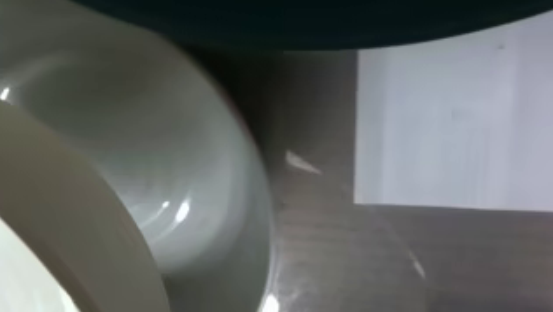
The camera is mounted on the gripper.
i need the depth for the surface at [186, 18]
3.3 in

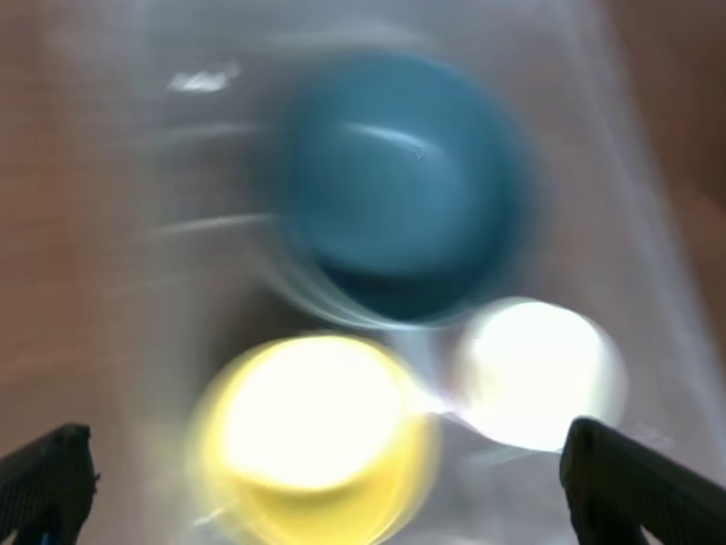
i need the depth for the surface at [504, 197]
12.6 in

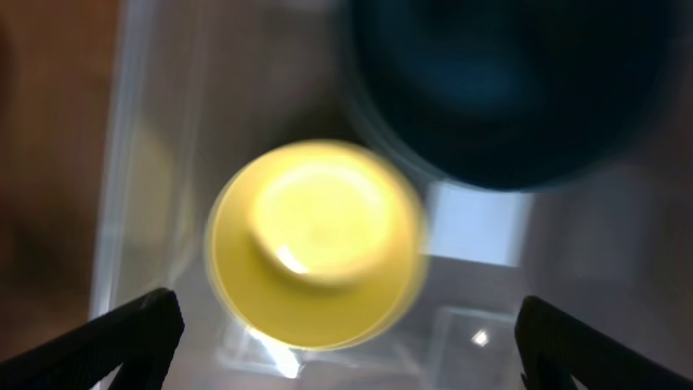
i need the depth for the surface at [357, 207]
9.4 in

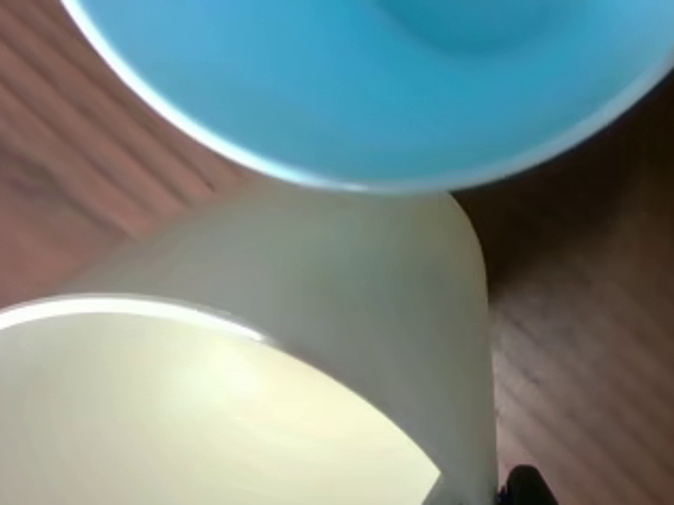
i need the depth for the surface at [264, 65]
3.8 in

